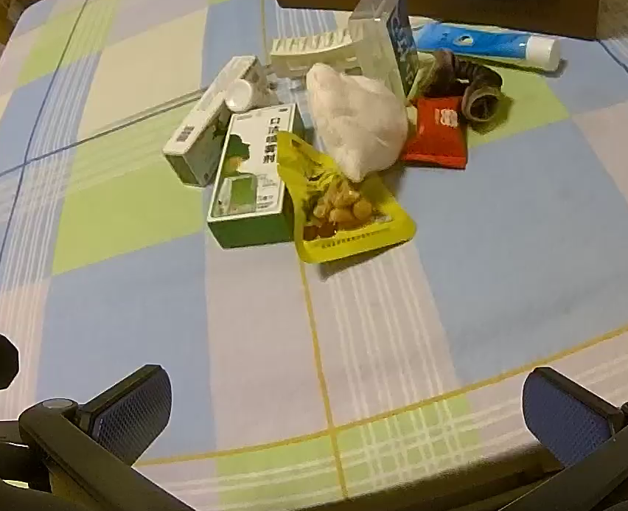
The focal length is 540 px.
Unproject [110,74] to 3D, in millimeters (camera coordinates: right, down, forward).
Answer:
(-204, -177, 503)

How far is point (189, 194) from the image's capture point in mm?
379

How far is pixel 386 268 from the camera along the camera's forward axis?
0.989 feet

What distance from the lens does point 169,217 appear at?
0.371 m

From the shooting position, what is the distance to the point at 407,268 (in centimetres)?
29.8

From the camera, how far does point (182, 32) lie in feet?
1.670

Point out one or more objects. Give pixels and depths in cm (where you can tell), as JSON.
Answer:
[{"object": "white rack", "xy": [315, 54]}, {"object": "checked blue-green cloth", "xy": [533, 231], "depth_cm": 28.8}, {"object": "blue-white tube", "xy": [489, 43], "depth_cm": 37.0}, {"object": "green spray box", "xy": [253, 172], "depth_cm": 33.5}, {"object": "red sachet", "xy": [438, 133], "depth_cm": 32.7}, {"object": "slim white box", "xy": [208, 121], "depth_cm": 36.8}]

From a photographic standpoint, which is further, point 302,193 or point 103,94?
point 103,94

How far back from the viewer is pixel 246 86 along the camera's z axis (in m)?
0.367

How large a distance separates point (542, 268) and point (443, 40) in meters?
0.214

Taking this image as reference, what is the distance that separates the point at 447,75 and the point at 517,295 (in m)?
0.149

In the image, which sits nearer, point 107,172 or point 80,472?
point 80,472

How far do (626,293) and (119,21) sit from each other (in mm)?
576

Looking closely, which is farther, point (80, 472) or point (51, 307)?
point (51, 307)

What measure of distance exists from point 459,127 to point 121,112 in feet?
0.974

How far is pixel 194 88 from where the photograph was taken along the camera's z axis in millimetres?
450

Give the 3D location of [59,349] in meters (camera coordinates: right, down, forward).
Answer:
(-0.168, 0.062, 0.334)

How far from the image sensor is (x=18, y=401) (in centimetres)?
31.9
